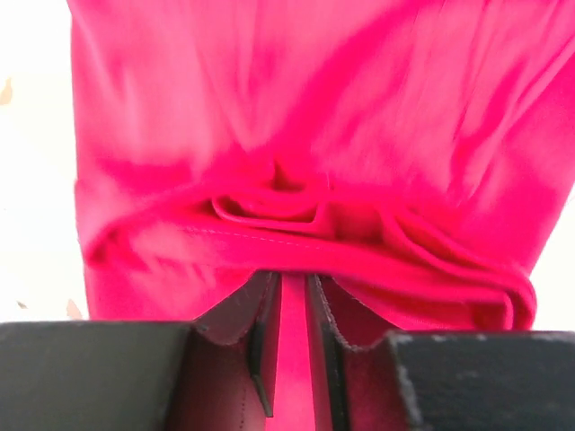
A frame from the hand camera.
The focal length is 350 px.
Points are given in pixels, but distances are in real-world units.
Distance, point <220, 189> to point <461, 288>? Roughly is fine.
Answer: The distance of point <220, 189> from point <461, 288> is about 0.10 m.
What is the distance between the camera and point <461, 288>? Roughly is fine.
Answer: From the viewpoint of this photo, point <461, 288> is 0.13 m away.
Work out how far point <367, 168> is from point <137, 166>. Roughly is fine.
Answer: The distance from point <367, 168> to point <137, 166> is 0.10 m.
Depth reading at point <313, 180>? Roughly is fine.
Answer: In this image, the depth of point <313, 180> is roughly 0.14 m.
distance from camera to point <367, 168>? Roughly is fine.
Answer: In this image, the depth of point <367, 168> is roughly 0.13 m.
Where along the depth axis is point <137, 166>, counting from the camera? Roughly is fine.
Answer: The camera is separated from point <137, 166> by 0.16 m.
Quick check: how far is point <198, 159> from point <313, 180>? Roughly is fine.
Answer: Point <313, 180> lies at a distance from point <198, 159> of about 0.05 m.
